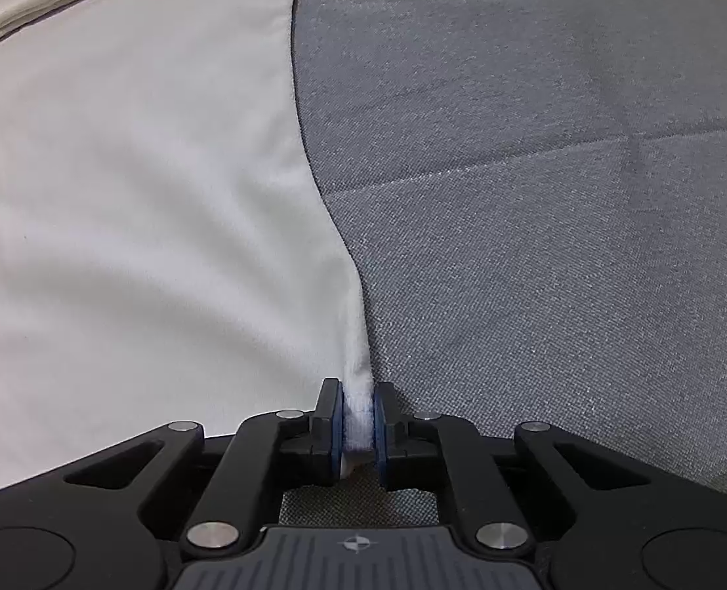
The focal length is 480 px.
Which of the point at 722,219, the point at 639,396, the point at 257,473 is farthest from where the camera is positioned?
the point at 722,219

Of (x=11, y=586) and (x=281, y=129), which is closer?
(x=11, y=586)

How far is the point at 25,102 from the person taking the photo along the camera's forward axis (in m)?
0.241

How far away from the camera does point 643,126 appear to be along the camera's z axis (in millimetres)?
198

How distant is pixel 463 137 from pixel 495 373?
103mm

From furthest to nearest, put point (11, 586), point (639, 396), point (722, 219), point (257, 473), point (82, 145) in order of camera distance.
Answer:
point (82, 145), point (722, 219), point (639, 396), point (257, 473), point (11, 586)

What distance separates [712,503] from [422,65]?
0.221 m

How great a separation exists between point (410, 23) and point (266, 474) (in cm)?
23.9

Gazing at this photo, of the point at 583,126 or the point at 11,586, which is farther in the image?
the point at 583,126

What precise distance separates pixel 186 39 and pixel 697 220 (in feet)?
0.928

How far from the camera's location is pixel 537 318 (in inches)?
6.71

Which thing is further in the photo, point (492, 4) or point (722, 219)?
point (492, 4)

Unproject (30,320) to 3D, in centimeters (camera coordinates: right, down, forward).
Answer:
(-15.4, 1.3, 18.9)

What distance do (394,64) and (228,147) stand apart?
91mm

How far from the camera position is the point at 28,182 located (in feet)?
0.712

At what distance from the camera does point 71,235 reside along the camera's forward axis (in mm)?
200

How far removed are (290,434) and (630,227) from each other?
0.160 m

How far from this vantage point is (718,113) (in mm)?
198

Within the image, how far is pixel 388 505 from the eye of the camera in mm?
141

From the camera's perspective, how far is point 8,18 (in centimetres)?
27.3

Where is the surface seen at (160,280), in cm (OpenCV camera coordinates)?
(-8.2, -0.6, 18.7)

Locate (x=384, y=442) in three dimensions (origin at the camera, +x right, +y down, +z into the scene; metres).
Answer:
(0.004, 0.030, 0.097)

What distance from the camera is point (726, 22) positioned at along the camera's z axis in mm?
222
